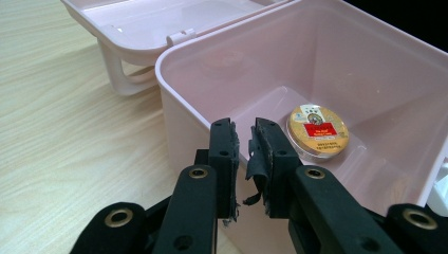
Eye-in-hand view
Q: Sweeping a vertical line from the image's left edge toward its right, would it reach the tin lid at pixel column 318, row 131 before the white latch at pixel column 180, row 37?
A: No.
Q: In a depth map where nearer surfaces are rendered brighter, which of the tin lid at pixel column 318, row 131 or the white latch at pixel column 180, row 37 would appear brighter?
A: The white latch.
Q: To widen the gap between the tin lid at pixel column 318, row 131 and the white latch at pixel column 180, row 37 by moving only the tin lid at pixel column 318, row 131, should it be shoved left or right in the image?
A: Right.
